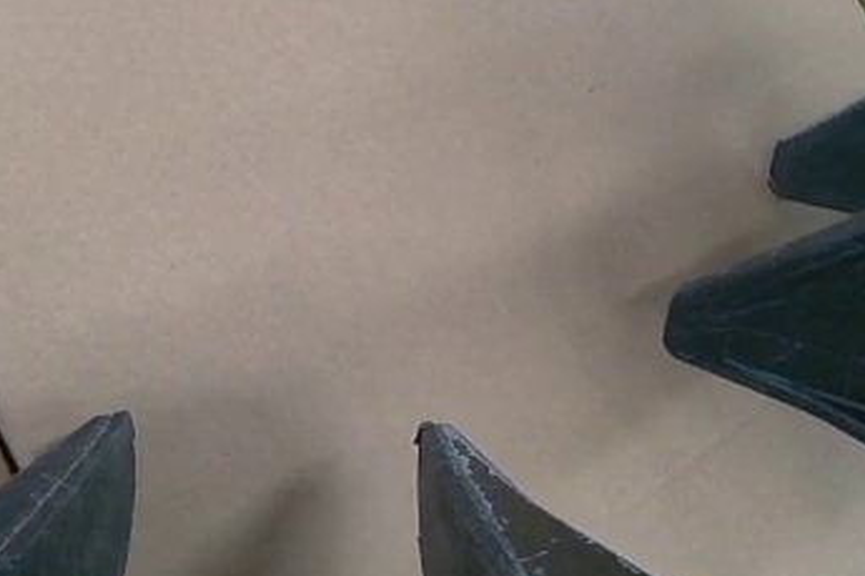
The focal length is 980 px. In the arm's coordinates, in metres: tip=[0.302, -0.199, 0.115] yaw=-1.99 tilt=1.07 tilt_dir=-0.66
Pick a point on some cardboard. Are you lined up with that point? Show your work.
Cardboard: pixel (274, 424)
Going straight down, the gripper lands at: (235, 443)
Gap right in the picture ~ 0.007 m
Gap up in the picture ~ 0.003 m
Picture right, in the arm's axes = (cos(yaw), sin(yaw)) = (cos(-1.99), sin(-1.99)) = (-0.407, -0.913)
Picture up, in the arm's axes = (-sin(yaw), cos(yaw)) = (0.913, -0.407)
Move = gap right * picture right + gap up * picture up = 0.007 * (-0.407, -0.913) + 0.003 * (0.913, -0.407) = (0.000, -0.008) m
New position = tip + move = (0.302, -0.199) + (0.000, -0.008) = (0.302, -0.207) m
Length of the move = sqrt(0.000**2 + (-0.008)**2) = 0.008 m
Lined up (within 0.02 m)? 0.008 < 0.02, so yes
